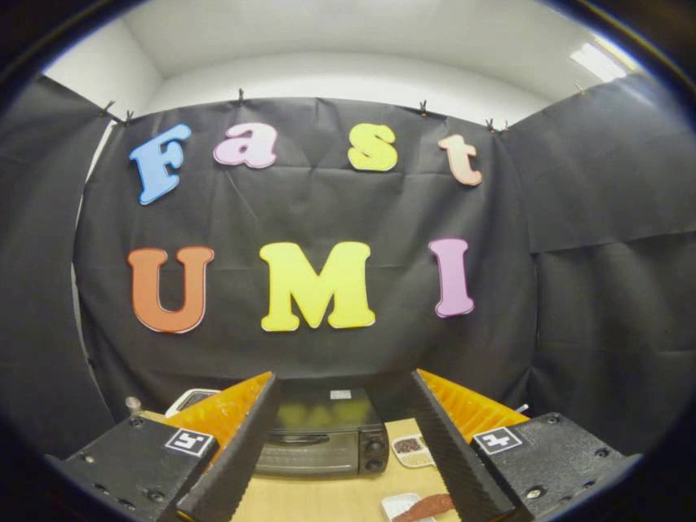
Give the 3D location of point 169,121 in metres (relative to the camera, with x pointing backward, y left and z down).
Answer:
(-0.756, 0.756, -0.697)

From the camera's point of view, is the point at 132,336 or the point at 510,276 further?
the point at 510,276

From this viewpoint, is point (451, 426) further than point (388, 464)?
No

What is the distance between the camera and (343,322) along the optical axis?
2.554 feet

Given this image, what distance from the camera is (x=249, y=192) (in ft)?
2.629

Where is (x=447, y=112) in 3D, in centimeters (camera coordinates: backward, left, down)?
(-104.8, -50.0, -86.4)

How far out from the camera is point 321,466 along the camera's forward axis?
392 millimetres

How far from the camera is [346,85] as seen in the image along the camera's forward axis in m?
0.965

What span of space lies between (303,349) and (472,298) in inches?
24.00

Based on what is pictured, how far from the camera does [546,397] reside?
67.7cm

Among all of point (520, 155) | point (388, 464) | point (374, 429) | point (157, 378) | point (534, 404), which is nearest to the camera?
point (374, 429)

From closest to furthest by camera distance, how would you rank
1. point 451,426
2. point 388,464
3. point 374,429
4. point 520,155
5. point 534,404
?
point 451,426, point 374,429, point 388,464, point 534,404, point 520,155

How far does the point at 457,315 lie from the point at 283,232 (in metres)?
0.659

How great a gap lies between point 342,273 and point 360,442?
0.562m

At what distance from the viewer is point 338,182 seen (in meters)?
0.868

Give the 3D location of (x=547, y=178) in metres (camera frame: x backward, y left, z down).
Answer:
(-0.821, -0.855, -0.421)

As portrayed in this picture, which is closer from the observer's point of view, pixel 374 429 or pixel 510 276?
pixel 374 429

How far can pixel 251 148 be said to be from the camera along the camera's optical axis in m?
0.820

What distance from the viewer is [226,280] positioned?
0.736 m

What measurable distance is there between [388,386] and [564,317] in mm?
731

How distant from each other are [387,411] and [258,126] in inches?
49.49

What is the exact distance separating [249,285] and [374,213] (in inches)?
19.21

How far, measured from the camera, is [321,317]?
0.773 m
